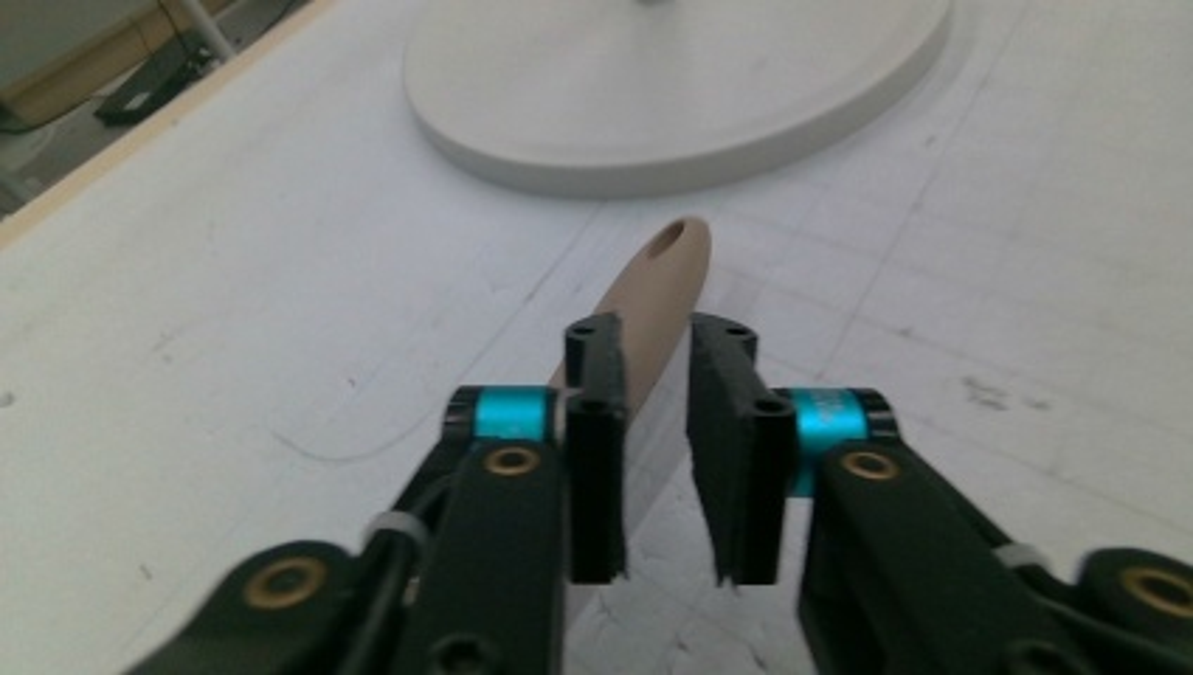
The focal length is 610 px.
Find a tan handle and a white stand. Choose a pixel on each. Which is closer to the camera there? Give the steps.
Tan handle: at (651, 293), depth ≈ 13.8 cm
White stand: at (581, 97), depth ≈ 20.7 cm
Compare the depths: 13.8 < 20.7
Closer to the camera: tan handle
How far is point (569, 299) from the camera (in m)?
0.17
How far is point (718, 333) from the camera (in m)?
0.10
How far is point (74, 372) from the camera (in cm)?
20.0
